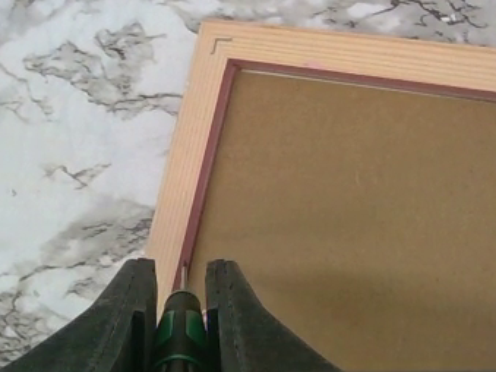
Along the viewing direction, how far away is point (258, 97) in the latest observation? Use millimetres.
About 235 mm from the camera.

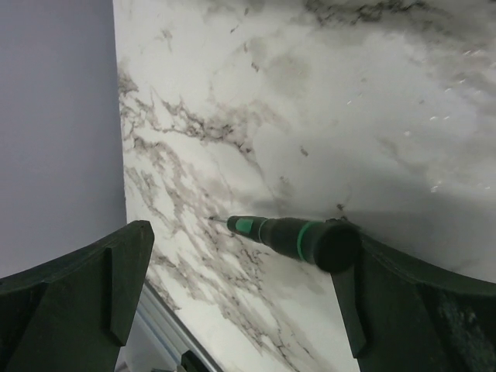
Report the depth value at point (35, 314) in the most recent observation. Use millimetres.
Roughly 69 mm.

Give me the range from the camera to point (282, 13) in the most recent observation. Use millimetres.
Point (282, 13) in the most recent observation sits about 145 mm away.

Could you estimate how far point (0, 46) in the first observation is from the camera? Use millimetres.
Roughly 286 mm.

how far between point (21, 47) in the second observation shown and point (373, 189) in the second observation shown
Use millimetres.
My estimate is 328 mm.

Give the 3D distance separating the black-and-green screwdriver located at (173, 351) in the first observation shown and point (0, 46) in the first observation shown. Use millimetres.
roughly 233 mm

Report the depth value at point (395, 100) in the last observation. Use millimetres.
I'd estimate 119 mm.

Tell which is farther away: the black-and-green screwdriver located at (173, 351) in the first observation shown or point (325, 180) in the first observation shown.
Point (325, 180) in the first observation shown sits farther back.

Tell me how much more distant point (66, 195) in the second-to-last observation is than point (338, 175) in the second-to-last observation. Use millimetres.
Roughly 41 mm.

